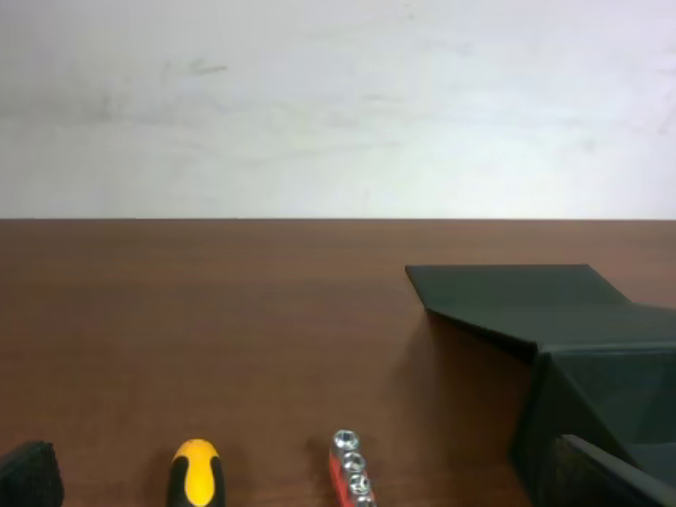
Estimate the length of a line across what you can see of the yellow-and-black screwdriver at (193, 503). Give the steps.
Physical size ≈ 2.8 cm
Edge pixels: (167, 503), (224, 503)
Size in the image = 224 - 167 = 57 px
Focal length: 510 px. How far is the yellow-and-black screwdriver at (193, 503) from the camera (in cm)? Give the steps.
Distance = focal length * physical size / size in the image = 510 * 2.8 / 57 = 25.1 cm
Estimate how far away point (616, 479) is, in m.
0.075
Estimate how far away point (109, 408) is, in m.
0.349
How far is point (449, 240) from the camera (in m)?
0.608
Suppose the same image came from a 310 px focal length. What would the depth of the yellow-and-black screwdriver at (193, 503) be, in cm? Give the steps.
Distance = focal length * physical size / size in the image = 310 * 2.8 / 57 = 15.2 cm
